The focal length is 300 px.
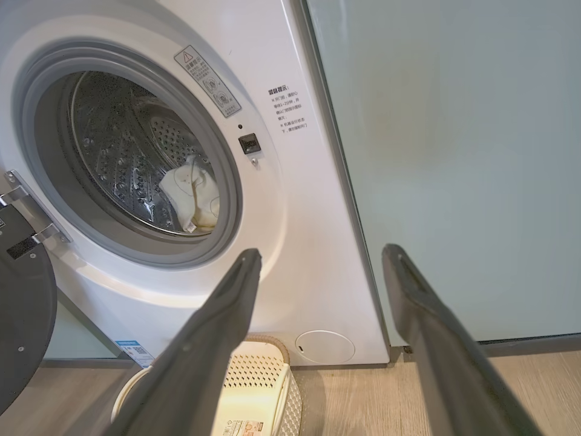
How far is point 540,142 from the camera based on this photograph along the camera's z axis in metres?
0.273

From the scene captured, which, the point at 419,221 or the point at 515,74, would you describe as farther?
the point at 419,221

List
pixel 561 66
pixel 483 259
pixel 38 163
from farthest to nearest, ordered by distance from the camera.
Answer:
pixel 38 163 → pixel 483 259 → pixel 561 66

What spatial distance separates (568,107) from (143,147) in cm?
82.6

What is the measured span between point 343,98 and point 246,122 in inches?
4.77

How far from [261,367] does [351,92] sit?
52.1 centimetres

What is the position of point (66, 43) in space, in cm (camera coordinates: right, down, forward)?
(-25.8, -20.1, 35.2)

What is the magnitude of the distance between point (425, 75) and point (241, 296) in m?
0.281

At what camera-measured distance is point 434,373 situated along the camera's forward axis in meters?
0.061

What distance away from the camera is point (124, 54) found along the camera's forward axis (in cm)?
34.4

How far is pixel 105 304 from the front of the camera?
2.010 feet

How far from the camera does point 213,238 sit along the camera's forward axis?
0.474 m

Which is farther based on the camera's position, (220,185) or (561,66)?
(220,185)

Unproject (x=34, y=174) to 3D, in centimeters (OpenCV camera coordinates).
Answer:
(-39.3, -6.8, 48.1)

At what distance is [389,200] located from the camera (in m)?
0.347

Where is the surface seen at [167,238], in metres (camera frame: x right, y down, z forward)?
(-0.228, 0.039, 0.581)

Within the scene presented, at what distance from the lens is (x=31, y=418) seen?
79.3 cm

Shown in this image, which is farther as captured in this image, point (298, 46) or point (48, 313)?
point (48, 313)

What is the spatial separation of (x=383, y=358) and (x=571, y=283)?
1.067ft

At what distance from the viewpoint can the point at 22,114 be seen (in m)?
0.421

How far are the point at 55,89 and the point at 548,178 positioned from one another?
627 mm

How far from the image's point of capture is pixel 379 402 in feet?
1.670

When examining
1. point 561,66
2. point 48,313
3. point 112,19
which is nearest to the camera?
point 561,66
